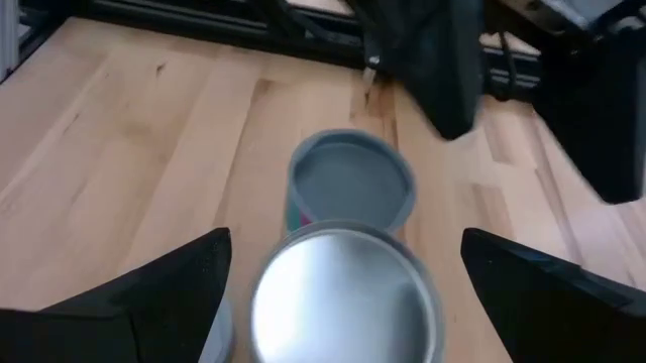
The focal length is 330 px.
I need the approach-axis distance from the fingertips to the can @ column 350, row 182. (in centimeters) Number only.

6.0

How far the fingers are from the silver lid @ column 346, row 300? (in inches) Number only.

0.9

